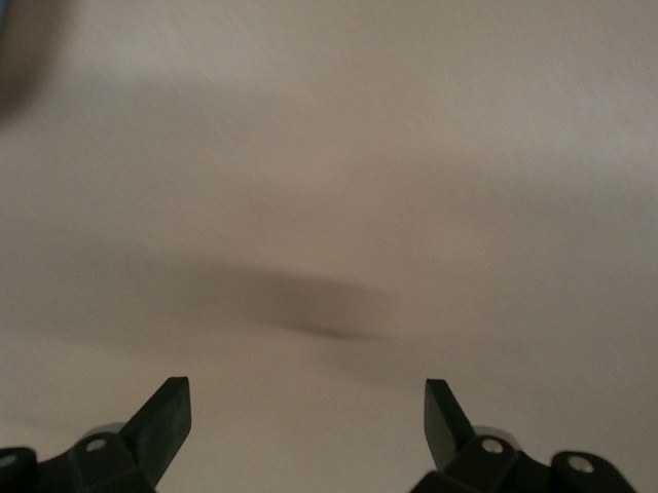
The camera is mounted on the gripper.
I'd like to know the distance between the surface at (x=637, y=142) and the surface at (x=535, y=78). No need to be exact. Spell it out. Five centimetres
How far would I have to move to get from the surface at (x=362, y=209) to the surface at (x=67, y=28) in a straight line? No need to be exact. Spell it out. Sixteen centimetres
Give me the depth of the surface at (x=362, y=209). No need to be exact. Spell it out. Nineteen centimetres
Which is the more faraway one, the surface at (x=624, y=234) or the surface at (x=313, y=458)? The surface at (x=313, y=458)
Give me the depth of the surface at (x=535, y=78). No need to be exact. Spell it out. Seventeen centimetres
